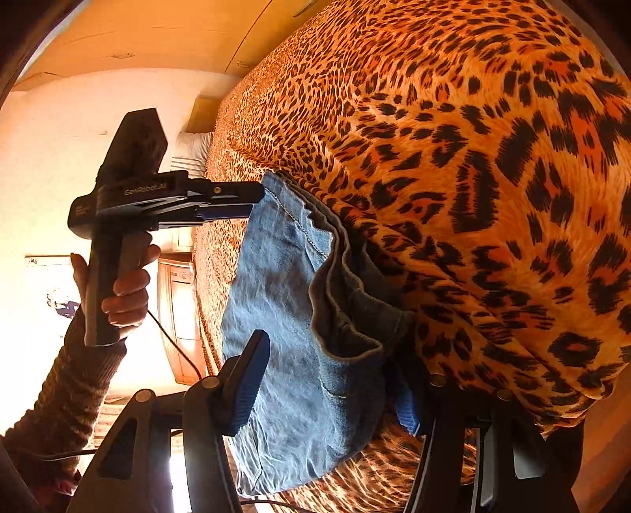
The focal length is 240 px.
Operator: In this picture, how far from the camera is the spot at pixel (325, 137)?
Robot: By my estimate, the spot at pixel (325, 137) is 0.204 meters from the camera.
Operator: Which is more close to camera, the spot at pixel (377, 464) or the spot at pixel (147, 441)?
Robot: Comparing the spot at pixel (377, 464) and the spot at pixel (147, 441), the smaller distance from the camera belongs to the spot at pixel (147, 441).
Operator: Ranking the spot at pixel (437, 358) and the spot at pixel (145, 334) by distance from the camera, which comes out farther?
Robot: Given the spot at pixel (437, 358) and the spot at pixel (145, 334), the farther one from the lens is the spot at pixel (145, 334).
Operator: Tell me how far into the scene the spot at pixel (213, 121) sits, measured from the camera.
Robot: Relative to the camera, the spot at pixel (213, 121) sits at a depth of 1.434 meters.
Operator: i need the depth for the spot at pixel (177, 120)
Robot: Along the camera's viewing axis, the spot at pixel (177, 120) is 1.330 meters out.
